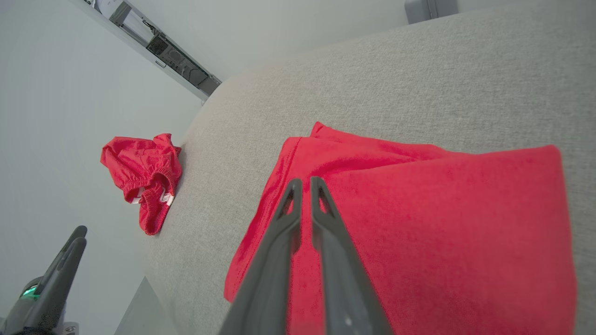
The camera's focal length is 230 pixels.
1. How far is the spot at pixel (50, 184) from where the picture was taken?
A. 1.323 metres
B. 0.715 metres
B
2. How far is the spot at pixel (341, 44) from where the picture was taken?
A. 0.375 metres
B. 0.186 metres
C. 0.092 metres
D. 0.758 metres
A
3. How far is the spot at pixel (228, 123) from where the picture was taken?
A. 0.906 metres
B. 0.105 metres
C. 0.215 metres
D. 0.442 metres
D
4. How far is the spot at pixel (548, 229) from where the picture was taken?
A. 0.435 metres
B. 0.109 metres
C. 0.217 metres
B
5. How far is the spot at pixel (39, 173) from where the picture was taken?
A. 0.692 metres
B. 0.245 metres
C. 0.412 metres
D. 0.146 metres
A
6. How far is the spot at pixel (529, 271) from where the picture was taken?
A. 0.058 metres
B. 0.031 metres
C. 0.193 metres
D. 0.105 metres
D
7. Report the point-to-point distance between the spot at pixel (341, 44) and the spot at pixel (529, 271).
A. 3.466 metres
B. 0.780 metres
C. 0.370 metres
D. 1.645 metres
C
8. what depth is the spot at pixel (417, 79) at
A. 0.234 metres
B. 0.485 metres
A
